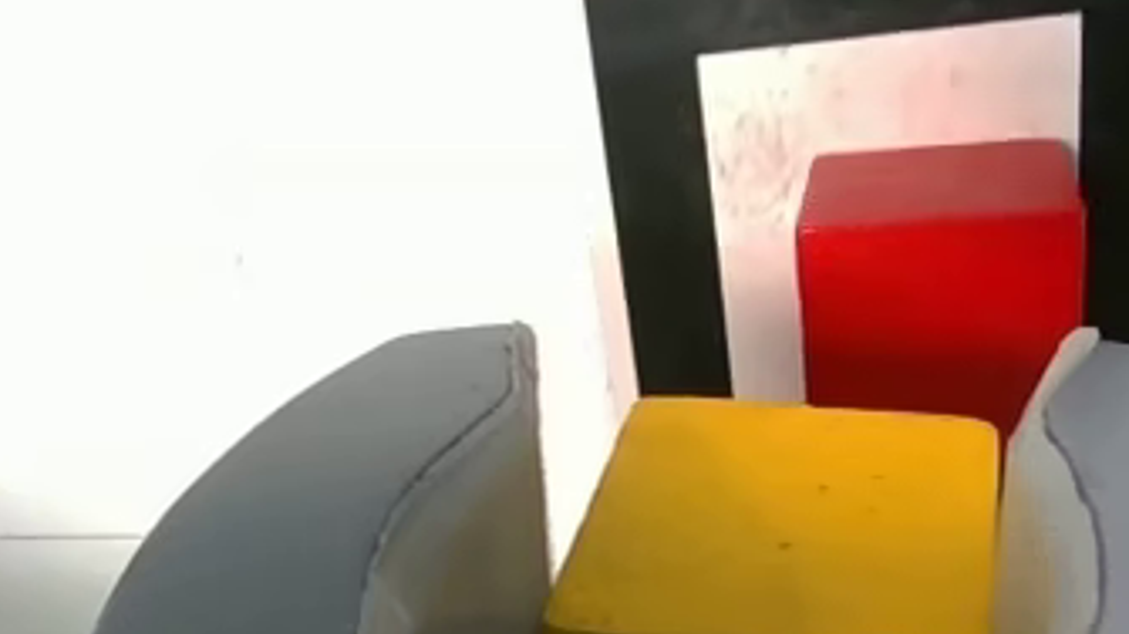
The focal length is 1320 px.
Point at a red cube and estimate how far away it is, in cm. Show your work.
Pixel: (938, 257)
Edge pixels: (800, 288), (1083, 288)
Size in the image = 1083 - 800 = 283 px
True size ≈ 4.0 cm
Distance from the camera = focal length · true size / size in the image = 1320 · 4.0 / 283 = 18.7 cm
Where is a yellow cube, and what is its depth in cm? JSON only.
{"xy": [766, 615], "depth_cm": 11.8}
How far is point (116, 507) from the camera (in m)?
0.30
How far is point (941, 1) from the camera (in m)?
0.21
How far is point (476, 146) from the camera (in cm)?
23.9
